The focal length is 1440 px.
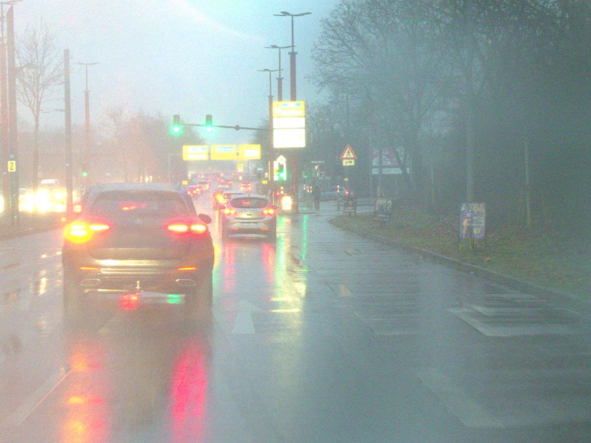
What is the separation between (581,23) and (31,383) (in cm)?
2981

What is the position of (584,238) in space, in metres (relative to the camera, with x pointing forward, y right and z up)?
(34.63, 6.90, -0.41)

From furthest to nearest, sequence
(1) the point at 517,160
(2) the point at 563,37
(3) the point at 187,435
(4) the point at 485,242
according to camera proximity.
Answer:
(1) the point at 517,160
(2) the point at 563,37
(4) the point at 485,242
(3) the point at 187,435

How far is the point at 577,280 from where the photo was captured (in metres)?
23.0

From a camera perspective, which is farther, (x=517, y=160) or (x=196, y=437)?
(x=517, y=160)

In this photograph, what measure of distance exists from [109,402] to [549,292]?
7686 mm

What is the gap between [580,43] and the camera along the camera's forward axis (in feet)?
147

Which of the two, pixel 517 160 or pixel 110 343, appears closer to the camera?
pixel 110 343

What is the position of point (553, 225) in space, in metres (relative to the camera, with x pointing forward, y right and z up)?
(38.52, 6.85, -0.09)

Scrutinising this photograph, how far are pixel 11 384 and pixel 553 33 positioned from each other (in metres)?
25.2

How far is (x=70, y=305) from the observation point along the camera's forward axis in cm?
1684

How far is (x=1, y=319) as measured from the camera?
54.4 ft

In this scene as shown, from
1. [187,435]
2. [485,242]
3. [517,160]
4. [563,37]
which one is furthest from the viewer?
[517,160]

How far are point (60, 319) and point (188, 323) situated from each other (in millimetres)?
1488

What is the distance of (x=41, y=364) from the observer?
1663 cm

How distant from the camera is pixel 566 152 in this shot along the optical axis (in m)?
53.7

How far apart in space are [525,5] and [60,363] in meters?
25.2

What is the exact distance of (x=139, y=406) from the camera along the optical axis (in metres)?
16.9

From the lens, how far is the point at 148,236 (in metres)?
17.0

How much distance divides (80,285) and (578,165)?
31466mm

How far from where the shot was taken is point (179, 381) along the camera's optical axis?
16891 millimetres

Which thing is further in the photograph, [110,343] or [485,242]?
[485,242]

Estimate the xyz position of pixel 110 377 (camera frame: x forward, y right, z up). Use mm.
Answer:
(16762, -2155, -1803)
